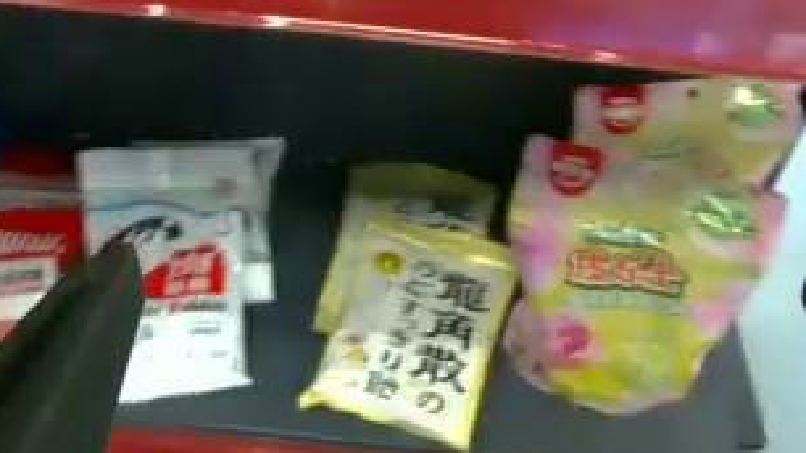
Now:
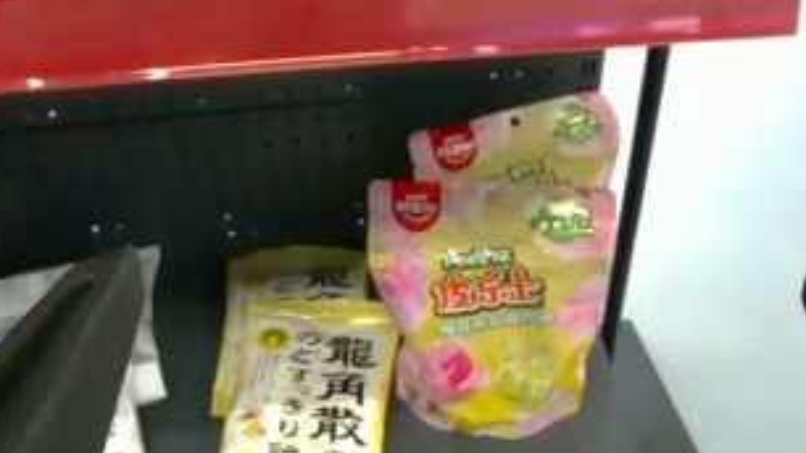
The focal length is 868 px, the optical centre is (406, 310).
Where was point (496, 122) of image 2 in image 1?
[671, 91]
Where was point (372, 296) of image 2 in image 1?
[495, 237]
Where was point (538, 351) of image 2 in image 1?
[661, 339]
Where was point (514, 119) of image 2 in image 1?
[692, 92]
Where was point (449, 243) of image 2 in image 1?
[597, 214]
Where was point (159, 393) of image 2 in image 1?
[267, 296]
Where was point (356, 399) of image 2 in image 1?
[462, 343]
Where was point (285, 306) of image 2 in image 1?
[404, 229]
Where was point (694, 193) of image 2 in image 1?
out of view
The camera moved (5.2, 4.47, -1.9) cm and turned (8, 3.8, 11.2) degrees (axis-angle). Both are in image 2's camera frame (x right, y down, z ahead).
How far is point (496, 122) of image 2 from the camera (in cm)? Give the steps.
In image 1: (671, 91)
Lens distortion: small
Corrected for the turn = (671, 91) rotated by (-8, -3.8, -11.2) degrees = (569, 179)
Parallax in x = 569 − 496 = 73 px
Pixels from centre = 569 − 406 = 163 px
Depth = (focal length × move right − pixels from centre × move ahead) / parallax = (868 × 5.2 − 163 × (-1.9)) / 73 = (4513.6 − (-309.7)) / 73 = 4823.3 / 73 = 66.1 cm
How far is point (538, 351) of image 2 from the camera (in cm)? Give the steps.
In image 1: (661, 339)
Lens distortion: small
Corrected for the turn = (661, 339) rotated by (-8, -3.8, -11.2) degrees = (615, 415)
Parallax in x = 615 − 538 = 77 px
Pixels from centre = 615 − 406 = 209 px
Depth = (focal length × move right − pixels from centre × move ahead) / parallax = (868 × 5.2 − 209 × (-1.9)) / 77 = (4513.6 − (-397.1)) / 77 = 4910.7 / 77 = 63.8 cm
